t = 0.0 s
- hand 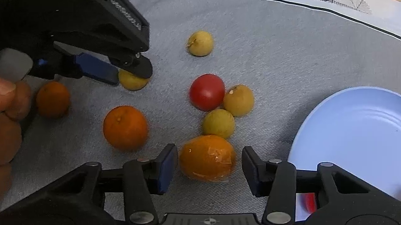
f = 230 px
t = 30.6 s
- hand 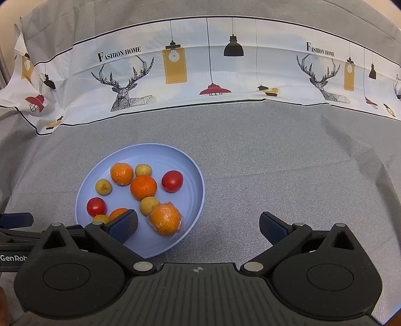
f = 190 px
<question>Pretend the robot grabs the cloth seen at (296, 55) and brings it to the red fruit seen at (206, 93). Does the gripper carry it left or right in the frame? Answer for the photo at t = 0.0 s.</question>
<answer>Left.</answer>
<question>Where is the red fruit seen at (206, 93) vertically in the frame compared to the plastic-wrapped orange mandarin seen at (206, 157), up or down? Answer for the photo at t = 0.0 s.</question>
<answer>Up.</answer>
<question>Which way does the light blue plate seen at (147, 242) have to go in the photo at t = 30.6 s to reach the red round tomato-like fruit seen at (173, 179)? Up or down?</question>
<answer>Up.</answer>
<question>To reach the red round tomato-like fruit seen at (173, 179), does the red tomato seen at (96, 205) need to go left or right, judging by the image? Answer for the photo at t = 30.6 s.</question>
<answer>Right.</answer>
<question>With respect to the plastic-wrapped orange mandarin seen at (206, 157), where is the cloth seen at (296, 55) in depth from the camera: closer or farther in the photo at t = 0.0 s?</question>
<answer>Farther.</answer>
